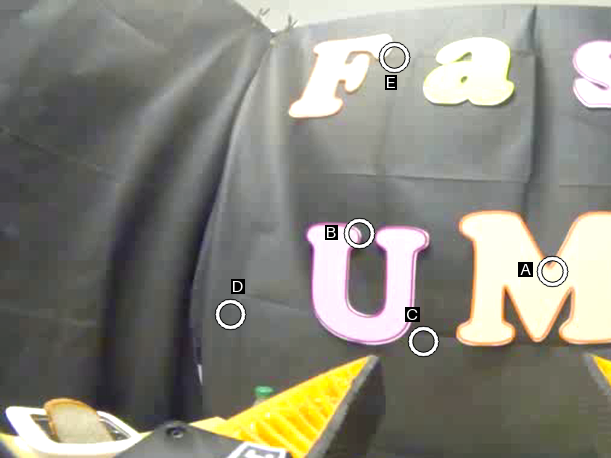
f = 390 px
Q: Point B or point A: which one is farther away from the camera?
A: point B
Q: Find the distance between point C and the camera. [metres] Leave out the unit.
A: 0.741
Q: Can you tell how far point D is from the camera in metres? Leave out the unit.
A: 1.009
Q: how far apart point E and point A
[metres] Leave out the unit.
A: 0.741
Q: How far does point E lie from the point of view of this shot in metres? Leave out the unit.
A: 0.945
